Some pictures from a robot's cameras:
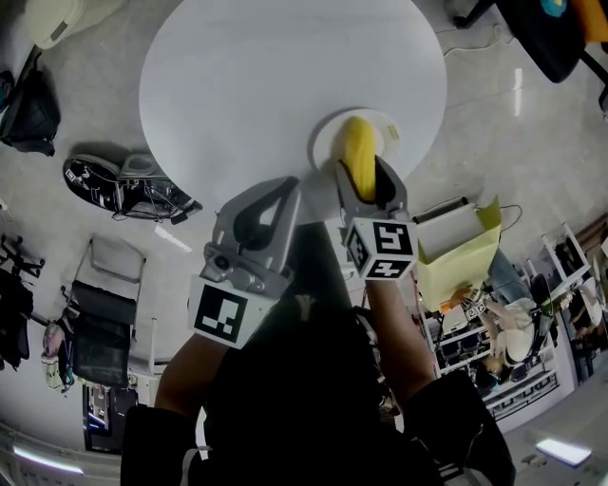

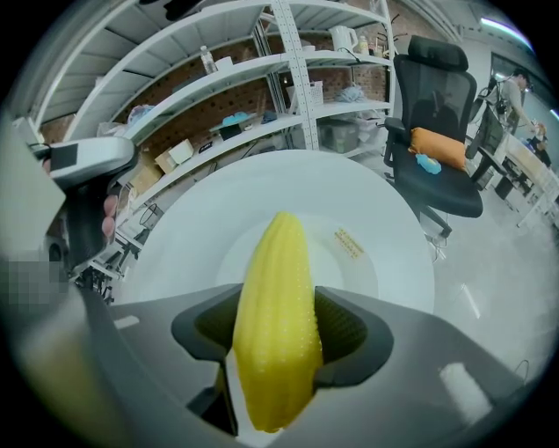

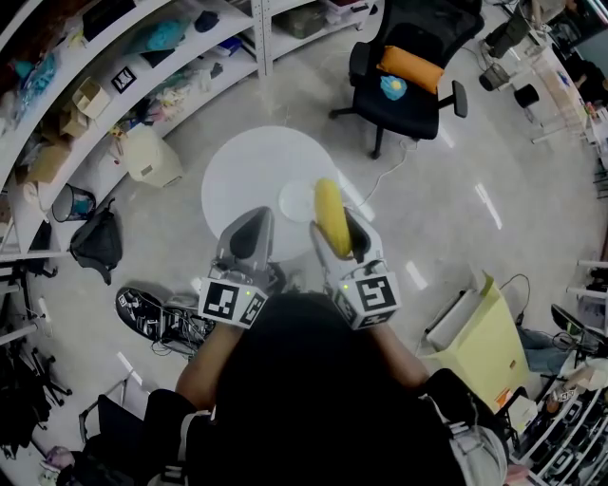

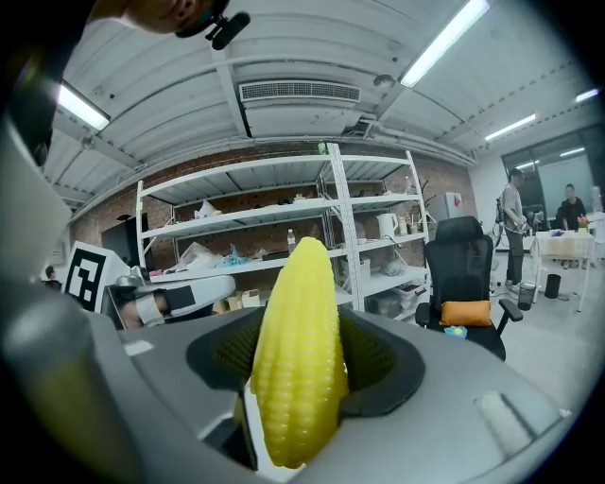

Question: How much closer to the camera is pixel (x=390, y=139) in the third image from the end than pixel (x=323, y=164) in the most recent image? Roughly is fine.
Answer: 81 cm

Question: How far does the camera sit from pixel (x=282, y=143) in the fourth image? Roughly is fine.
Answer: 174 cm

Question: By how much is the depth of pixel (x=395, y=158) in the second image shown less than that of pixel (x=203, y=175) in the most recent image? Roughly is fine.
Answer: 48 cm

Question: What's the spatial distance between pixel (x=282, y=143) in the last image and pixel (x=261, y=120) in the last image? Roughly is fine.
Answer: 49 cm

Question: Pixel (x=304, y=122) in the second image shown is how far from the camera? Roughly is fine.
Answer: 77 cm

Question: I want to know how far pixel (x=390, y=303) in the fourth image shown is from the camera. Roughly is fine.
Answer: 120 cm

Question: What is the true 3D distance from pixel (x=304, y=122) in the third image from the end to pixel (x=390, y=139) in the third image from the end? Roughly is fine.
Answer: 56 cm

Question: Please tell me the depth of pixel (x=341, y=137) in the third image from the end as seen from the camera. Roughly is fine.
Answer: 95 cm

